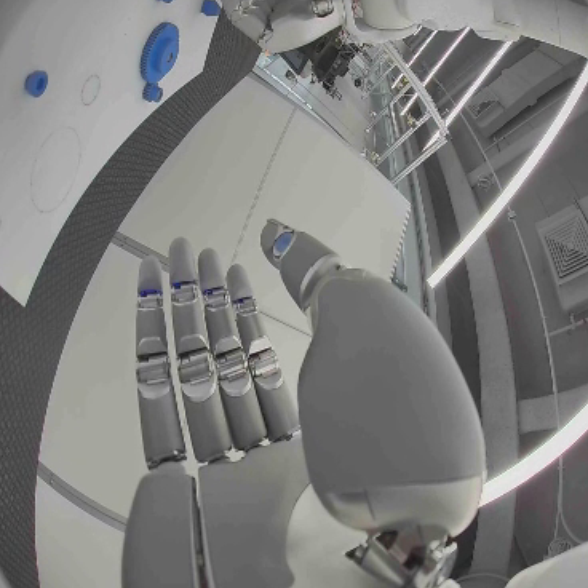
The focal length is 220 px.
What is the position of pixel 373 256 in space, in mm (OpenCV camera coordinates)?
(447, -175, 1168)

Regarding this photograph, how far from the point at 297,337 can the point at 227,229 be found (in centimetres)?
54.6

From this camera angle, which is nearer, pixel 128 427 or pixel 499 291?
pixel 128 427

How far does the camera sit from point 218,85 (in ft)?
1.281

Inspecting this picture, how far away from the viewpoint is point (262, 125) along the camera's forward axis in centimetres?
100.1

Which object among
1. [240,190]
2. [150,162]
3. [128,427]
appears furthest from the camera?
[240,190]

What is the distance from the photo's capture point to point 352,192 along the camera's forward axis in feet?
3.587

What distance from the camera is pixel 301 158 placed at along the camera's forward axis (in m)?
1.021

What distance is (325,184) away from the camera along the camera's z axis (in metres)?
1.056

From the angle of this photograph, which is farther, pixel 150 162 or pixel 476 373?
pixel 476 373

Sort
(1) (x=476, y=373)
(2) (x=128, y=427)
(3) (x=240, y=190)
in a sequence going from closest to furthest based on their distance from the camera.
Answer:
(2) (x=128, y=427) < (3) (x=240, y=190) < (1) (x=476, y=373)

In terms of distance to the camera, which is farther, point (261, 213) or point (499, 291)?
point (499, 291)

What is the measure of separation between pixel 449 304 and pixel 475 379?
75.7 centimetres

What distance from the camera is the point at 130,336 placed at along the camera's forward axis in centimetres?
71.5

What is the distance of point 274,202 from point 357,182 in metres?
0.463

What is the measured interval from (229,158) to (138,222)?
0.474 metres

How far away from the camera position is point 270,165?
999 millimetres

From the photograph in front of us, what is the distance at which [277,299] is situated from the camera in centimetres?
105.7

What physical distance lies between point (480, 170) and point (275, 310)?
3125mm

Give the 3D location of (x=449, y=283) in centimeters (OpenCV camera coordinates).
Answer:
(182.7, -12.4, 212.8)

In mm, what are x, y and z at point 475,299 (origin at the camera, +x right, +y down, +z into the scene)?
(1957, 18, 1823)

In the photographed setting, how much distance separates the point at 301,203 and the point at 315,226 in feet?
0.379

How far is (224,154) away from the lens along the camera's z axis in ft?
3.054
